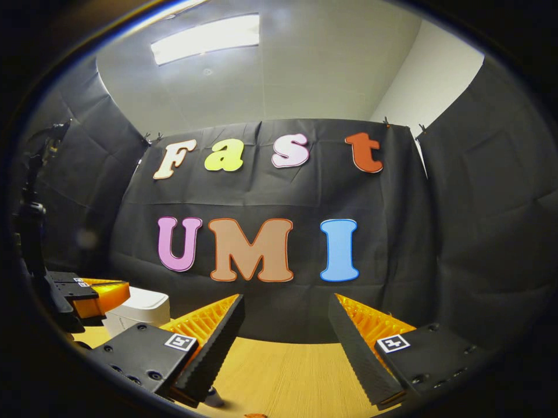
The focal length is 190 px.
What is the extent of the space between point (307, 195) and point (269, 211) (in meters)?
0.18

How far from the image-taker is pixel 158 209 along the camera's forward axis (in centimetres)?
89.9

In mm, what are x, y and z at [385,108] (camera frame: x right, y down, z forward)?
(1173, -1339, 1655)

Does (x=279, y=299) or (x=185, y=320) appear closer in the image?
(x=185, y=320)

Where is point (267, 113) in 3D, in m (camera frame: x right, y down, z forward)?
(-0.155, -1.374, 2.139)

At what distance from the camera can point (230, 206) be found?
0.84 metres

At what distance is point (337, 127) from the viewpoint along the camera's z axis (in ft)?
3.33

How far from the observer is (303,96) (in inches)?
73.01

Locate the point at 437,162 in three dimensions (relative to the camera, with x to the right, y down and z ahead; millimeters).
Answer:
(880, -331, 769)

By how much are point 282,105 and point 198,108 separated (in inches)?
42.34

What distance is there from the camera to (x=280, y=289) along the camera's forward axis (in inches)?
27.10

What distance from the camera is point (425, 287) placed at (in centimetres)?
60.2

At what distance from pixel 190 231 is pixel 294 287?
54.0 centimetres

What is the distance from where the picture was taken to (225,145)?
1.04 metres

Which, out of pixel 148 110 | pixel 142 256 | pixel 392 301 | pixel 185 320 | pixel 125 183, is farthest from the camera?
pixel 148 110

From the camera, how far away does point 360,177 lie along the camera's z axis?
0.84 m

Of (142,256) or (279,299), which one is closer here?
(279,299)

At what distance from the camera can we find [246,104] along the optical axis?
6.527ft

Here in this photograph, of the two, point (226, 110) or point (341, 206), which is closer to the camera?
point (341, 206)

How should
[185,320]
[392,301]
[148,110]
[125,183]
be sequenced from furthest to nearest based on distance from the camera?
[148,110] > [125,183] > [392,301] > [185,320]

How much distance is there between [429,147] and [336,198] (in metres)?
0.77

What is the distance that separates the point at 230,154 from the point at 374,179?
764mm

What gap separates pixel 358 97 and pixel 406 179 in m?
1.69
